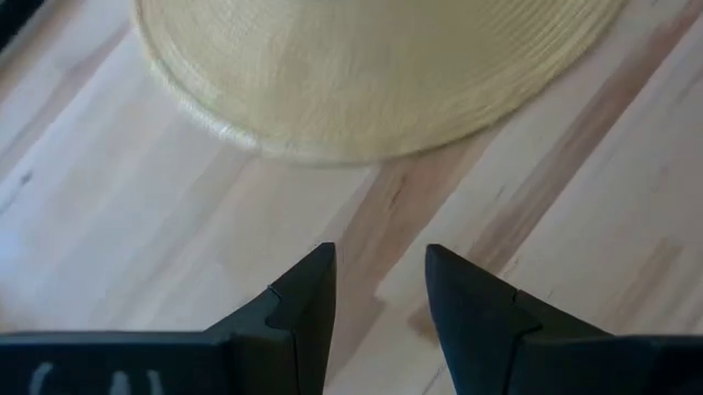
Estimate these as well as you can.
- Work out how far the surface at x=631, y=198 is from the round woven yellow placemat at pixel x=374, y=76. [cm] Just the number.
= 15.2
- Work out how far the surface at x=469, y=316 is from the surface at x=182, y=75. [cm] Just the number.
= 24.6
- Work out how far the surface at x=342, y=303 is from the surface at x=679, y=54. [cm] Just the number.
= 22.2
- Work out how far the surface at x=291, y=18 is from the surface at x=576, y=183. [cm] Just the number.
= 20.0
